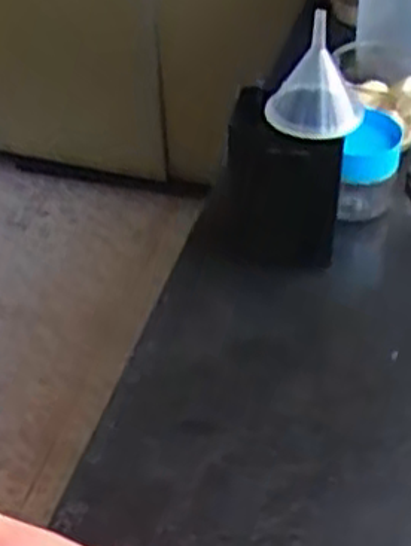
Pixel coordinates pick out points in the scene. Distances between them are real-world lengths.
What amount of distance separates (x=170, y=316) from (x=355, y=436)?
18.3 cm

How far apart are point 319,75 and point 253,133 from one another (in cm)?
7.0

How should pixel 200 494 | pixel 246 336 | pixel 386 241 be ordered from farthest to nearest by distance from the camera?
pixel 386 241 > pixel 246 336 > pixel 200 494

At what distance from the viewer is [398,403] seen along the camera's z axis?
25.12 inches

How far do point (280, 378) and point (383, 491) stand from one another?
133 mm

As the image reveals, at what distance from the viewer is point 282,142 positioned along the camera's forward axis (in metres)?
0.71

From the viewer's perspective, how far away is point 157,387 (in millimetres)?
673

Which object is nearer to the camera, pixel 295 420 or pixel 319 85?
pixel 295 420

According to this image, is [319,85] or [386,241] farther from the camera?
[386,241]

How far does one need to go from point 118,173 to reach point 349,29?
4.697 feet

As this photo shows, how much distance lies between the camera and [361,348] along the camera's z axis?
0.68 m

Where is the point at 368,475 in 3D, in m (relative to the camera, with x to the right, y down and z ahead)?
(0.109, 0.135, 0.595)

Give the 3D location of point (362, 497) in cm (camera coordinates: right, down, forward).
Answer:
(10.1, 14.5, 57.4)

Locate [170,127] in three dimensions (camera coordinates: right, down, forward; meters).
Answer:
(-0.081, -0.349, 2.294)

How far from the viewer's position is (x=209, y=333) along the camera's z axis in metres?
0.71

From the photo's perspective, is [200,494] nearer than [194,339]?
Yes

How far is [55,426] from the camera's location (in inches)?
76.13

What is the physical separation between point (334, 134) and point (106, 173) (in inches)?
72.18

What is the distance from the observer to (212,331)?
71.5 cm

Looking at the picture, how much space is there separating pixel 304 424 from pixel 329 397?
0.03m

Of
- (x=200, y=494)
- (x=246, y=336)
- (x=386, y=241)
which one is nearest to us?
(x=200, y=494)

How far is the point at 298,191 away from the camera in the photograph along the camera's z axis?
0.75 metres

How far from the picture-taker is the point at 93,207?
8.042 feet
